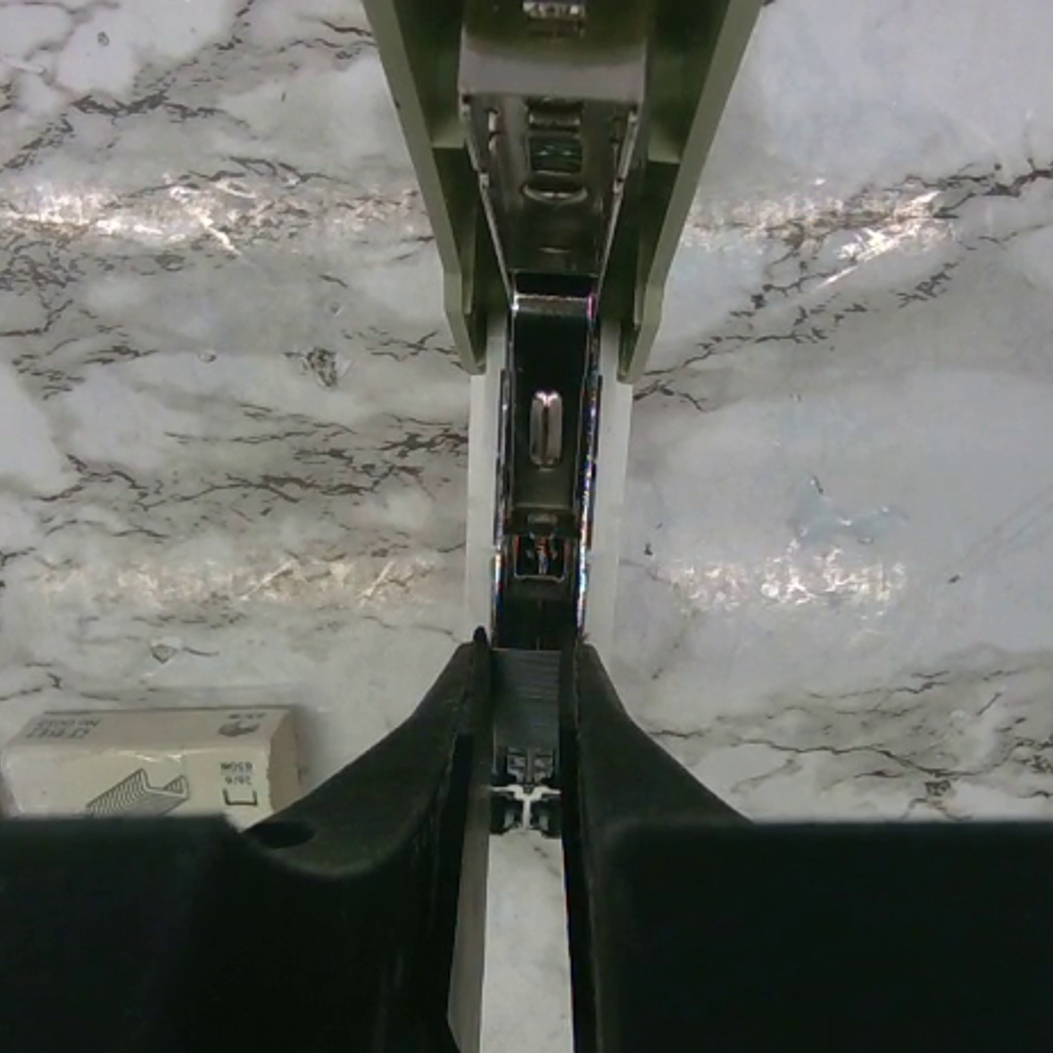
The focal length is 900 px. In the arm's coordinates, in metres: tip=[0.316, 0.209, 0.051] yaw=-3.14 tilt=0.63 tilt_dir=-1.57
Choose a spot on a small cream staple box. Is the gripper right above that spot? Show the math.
Small cream staple box: at (155, 760)
Where the gripper would land: (532, 657)
Gap right in the image ~ -0.075 m
Gap up in the image ~ -0.027 m
Image right, in the arm's axes = (cos(yaw), sin(yaw)) = (cos(-3.14), sin(-3.14)) = (-1.000, -0.002)
Image up, in the arm's axes = (-sin(yaw), cos(yaw)) = (0.002, -1.000)
Move = gap right * image right + gap up * image up = -0.075 * (-1.000, -0.002) + (-0.027) * (0.002, -1.000) = (0.075, 0.027) m
New position = tip + move = (0.316, 0.209) + (0.075, 0.027) = (0.391, 0.236) m
Length of the move = sqrt(0.075**2 + 0.027**2) = 0.080 m
Lined up (within 0.02 m)? 0.080 >= 0.02, so no
